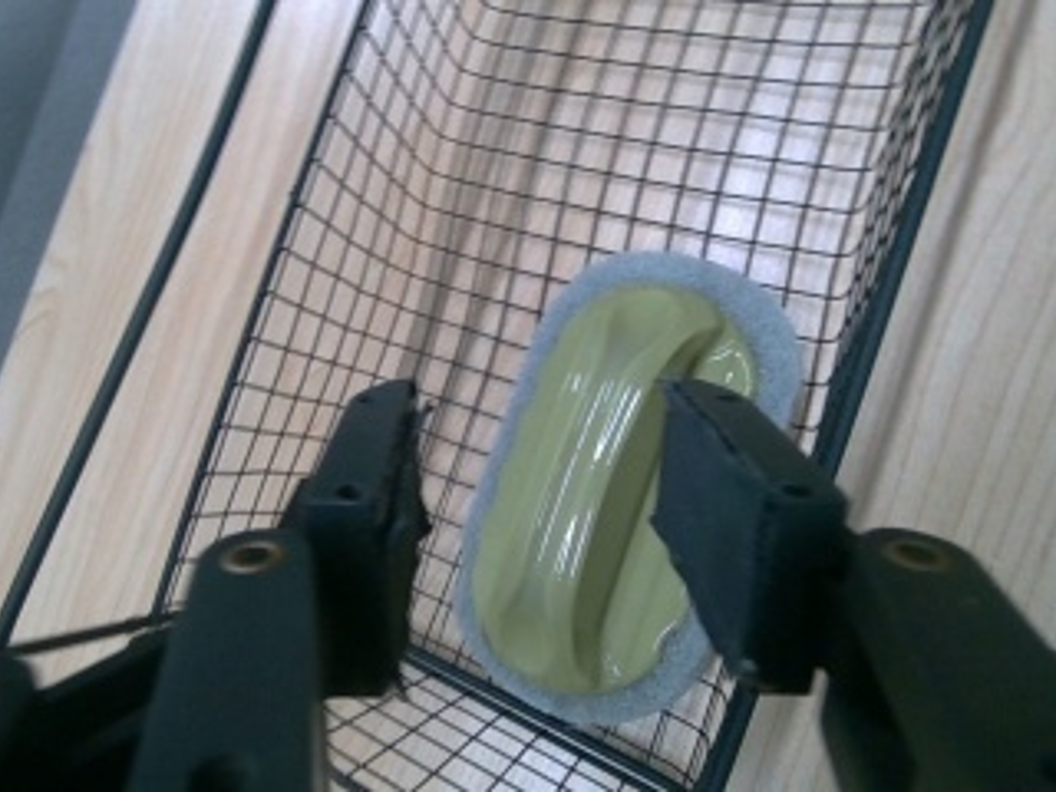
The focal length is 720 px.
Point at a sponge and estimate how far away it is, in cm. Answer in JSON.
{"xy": [579, 618], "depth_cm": 18.2}
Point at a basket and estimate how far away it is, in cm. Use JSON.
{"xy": [549, 136], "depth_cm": 25.2}
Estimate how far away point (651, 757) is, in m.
0.208
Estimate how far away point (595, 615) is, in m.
0.185
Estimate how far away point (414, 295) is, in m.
0.265
